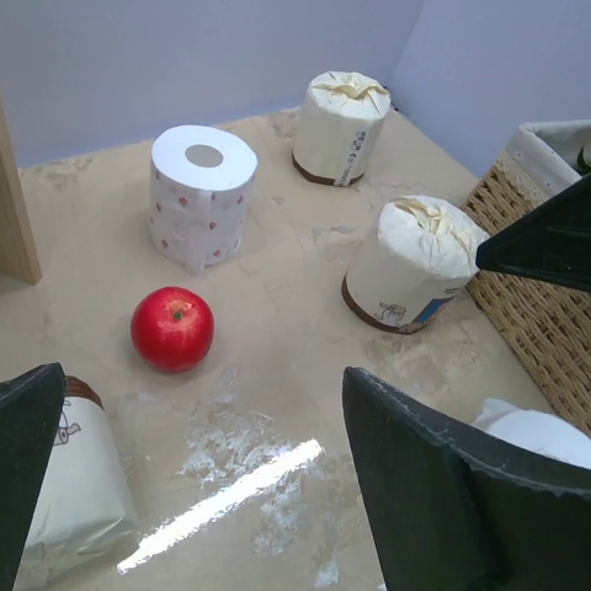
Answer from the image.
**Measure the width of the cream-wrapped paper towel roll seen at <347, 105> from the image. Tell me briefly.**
102 millimetres, roughly.

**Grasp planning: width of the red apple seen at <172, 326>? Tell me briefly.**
Around 75 millimetres, I'd say.

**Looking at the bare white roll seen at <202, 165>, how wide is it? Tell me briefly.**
102 millimetres or so.

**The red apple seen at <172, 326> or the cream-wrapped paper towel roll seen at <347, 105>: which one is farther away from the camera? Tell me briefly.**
The cream-wrapped paper towel roll is further.

